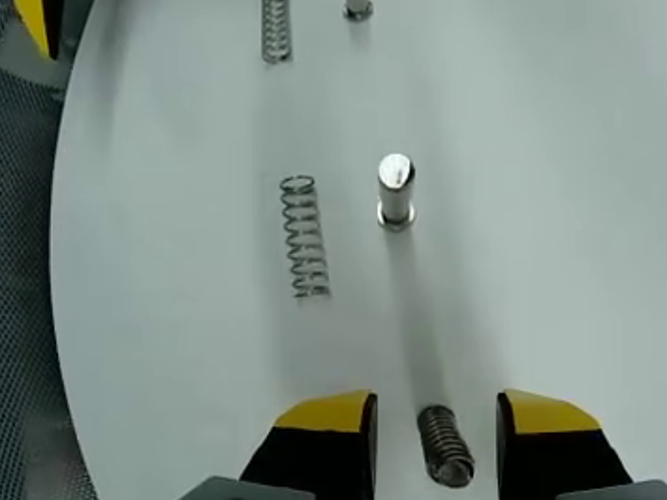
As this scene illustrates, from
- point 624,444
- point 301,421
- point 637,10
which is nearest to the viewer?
point 301,421

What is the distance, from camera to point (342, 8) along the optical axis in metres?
0.197

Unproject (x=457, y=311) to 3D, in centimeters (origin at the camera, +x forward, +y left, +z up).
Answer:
(16.6, -5.3, -2.7)

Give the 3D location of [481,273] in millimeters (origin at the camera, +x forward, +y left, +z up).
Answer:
(167, -65, -11)

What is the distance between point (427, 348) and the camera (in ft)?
0.544

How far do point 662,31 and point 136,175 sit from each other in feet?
1.130

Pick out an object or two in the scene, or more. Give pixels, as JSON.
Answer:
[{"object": "upright steel coil spring", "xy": [446, 444]}]

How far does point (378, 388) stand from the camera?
0.166 m

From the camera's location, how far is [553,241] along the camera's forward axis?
0.164 m

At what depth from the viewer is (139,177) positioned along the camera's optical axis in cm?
19.8

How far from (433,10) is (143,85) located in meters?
0.176

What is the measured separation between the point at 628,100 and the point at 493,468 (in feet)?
0.690

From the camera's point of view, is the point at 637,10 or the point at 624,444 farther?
the point at 637,10

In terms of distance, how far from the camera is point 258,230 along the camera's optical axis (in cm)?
18.4

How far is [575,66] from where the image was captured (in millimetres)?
174

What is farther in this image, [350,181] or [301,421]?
[350,181]

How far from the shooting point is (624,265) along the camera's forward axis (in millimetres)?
157

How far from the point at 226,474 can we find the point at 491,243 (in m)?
0.170
